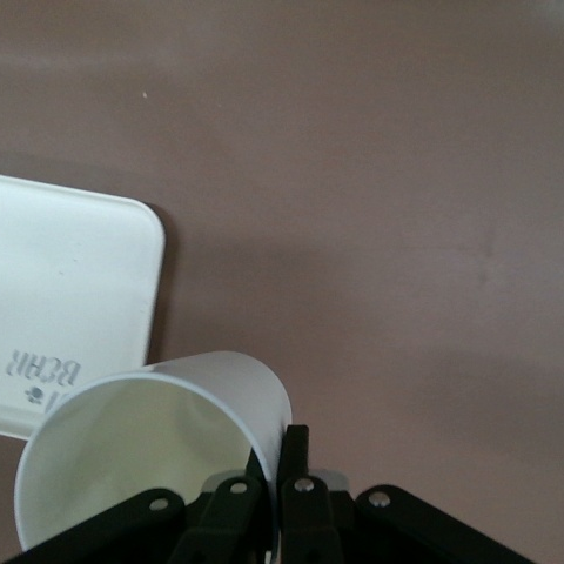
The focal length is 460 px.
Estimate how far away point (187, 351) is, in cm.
38.7
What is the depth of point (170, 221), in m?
0.383
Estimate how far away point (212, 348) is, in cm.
38.5
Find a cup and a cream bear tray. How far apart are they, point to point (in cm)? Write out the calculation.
Cup: pixel (172, 423), depth ≈ 19.7 cm
Cream bear tray: pixel (46, 270), depth ≈ 39.0 cm
Offset in the image plane ≈ 18.3 cm
Depth offset = 39.0 − 19.7 = 19.3 cm
Straight-line distance = √(offset in the image plane² + depth offset²) = √(18.3² + 19.3²) = 26.6 cm
